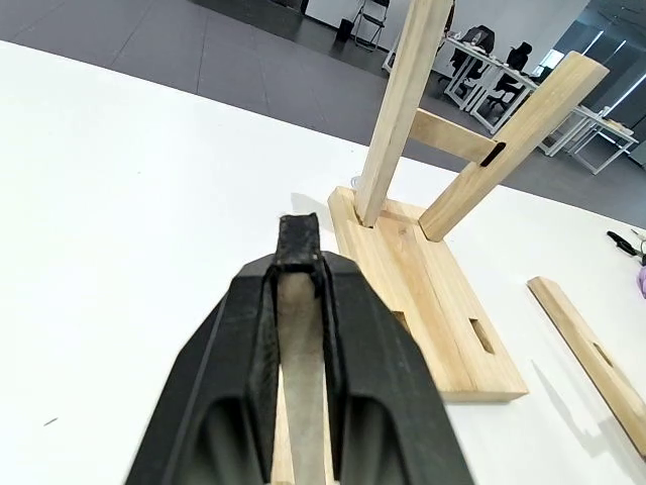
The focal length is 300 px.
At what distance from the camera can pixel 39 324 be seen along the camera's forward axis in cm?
18.1

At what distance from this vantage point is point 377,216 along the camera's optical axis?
344 mm

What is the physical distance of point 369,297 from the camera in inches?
2.73

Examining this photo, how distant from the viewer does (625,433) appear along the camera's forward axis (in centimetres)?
30.5

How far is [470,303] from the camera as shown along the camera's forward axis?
1.072 feet

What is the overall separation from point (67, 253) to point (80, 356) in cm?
8.1

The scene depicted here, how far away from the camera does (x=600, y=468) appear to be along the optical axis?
0.265 meters

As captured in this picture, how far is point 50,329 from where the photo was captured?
7.15 inches

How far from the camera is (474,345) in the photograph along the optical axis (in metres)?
0.284

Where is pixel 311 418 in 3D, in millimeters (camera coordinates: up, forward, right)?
(-52, 97, -2)

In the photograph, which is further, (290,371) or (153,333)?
(153,333)

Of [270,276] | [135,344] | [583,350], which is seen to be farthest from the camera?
[583,350]

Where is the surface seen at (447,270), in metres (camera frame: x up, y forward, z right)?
(-0.019, 0.357, 0.150)

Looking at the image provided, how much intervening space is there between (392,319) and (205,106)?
17.95 inches

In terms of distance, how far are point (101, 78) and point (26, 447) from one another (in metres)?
0.411

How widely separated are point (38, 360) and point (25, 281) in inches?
2.25

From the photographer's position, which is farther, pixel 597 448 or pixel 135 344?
pixel 597 448

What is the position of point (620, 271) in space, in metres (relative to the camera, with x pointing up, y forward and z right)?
(-0.036, 0.615, 0.609)

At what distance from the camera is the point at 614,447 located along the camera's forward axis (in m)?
0.287

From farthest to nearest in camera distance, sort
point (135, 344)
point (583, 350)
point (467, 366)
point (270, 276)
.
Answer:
point (583, 350) → point (467, 366) → point (135, 344) → point (270, 276)

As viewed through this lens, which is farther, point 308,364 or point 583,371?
point 583,371

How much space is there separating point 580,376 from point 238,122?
1.725 feet

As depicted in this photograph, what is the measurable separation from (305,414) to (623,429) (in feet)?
1.322
